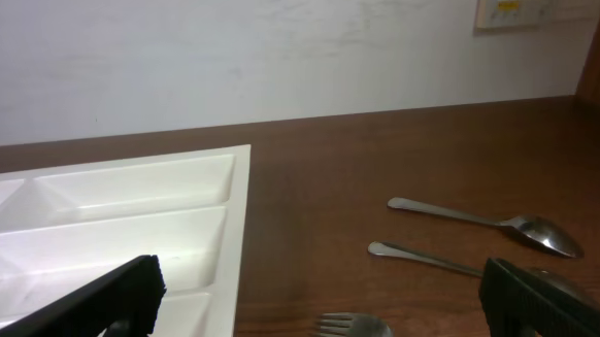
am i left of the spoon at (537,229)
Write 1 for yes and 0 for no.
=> 1
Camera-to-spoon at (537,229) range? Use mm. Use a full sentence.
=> From where the picture was taken, the spoon at (537,229) is about 319 millimetres away.
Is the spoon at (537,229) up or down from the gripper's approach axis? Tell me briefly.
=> The gripper should go down.
